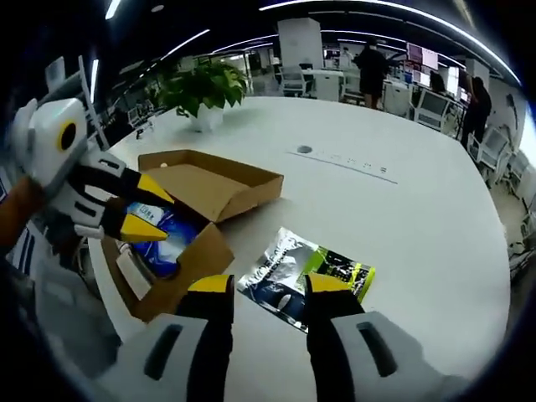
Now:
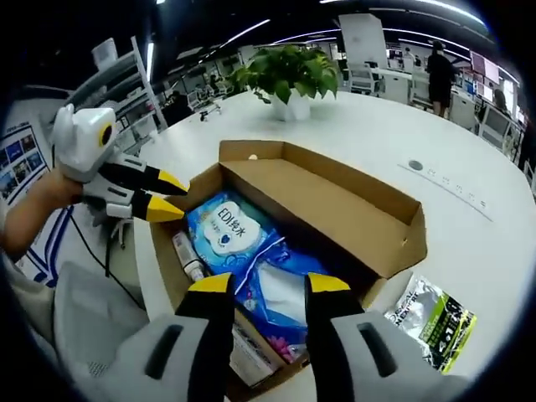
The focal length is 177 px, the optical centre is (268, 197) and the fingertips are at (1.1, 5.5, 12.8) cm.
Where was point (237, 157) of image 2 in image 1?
[151, 166]
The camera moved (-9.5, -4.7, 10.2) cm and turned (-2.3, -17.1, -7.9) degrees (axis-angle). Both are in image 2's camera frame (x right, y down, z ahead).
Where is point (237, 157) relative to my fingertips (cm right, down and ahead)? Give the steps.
In image 1: (151, 166)
Lens distortion: too large to triangulate
Depth by eye ≈ 31.9 cm
Right of the camera ≈ -5.8 cm
Down from the camera ≈ -7.4 cm
From the fingertips = (right, down, depth) − fingertips = (-5.8, -7.4, 31.9) − (1.1, 5.5, 12.8) = (-6.9, -12.9, 19.1) cm
If I closed now, would that point be between the fingertips? no
